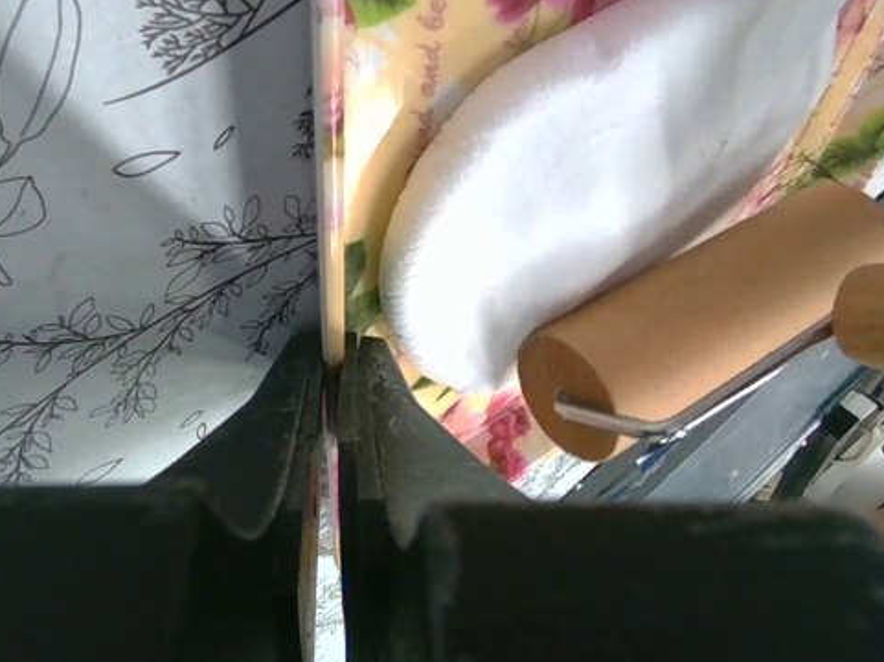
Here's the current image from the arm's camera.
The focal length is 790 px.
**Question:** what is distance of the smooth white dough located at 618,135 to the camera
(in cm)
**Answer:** 14.5 cm

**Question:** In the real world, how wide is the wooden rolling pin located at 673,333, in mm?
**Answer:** 28 mm

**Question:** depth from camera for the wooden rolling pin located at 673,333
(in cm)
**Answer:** 16.8 cm

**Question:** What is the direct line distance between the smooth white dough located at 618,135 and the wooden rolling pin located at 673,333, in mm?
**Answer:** 49 mm

